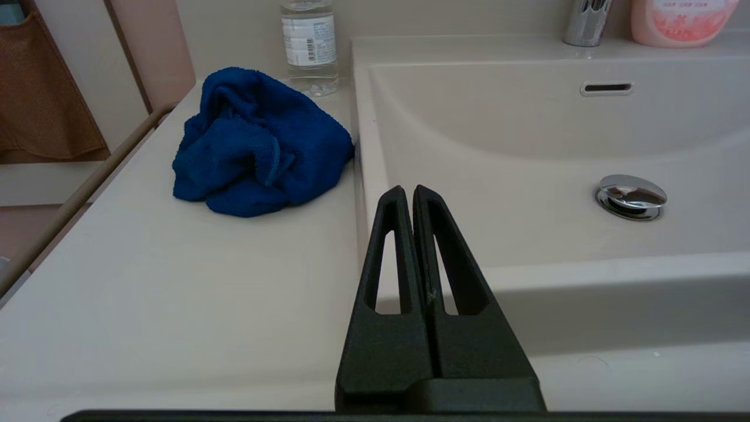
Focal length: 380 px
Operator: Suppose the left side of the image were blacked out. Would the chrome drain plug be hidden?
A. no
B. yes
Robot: A
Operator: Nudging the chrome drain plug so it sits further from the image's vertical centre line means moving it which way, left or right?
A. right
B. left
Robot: A
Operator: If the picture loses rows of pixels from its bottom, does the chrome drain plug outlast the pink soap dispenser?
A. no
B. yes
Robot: A
